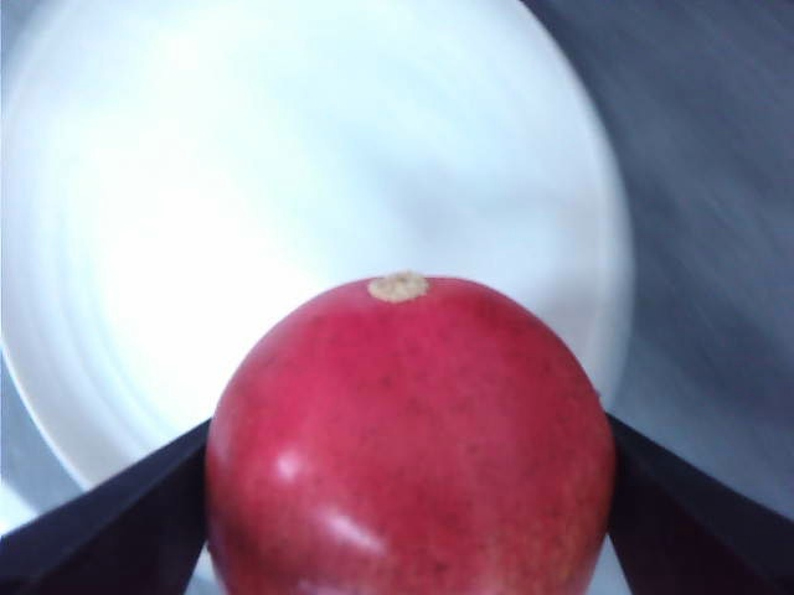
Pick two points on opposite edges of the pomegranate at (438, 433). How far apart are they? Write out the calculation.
Actual size ≈ 7.0 cm
Endpoints: (209, 433), (611, 433)
Size in the image = 611 - 209 = 402 px
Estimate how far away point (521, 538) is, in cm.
7.9
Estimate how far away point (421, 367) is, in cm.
8.5
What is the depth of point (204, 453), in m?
0.10
